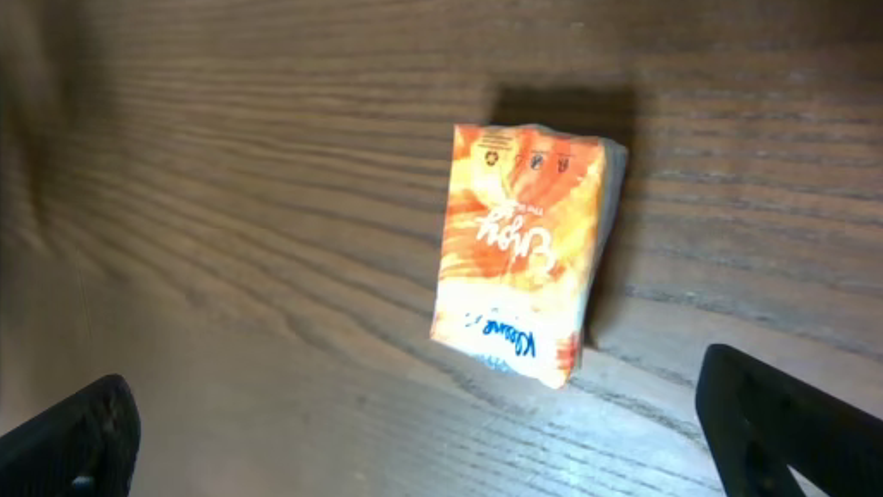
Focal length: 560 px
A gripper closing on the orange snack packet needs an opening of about 1.9 inches.
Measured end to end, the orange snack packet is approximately 2.9 inches.
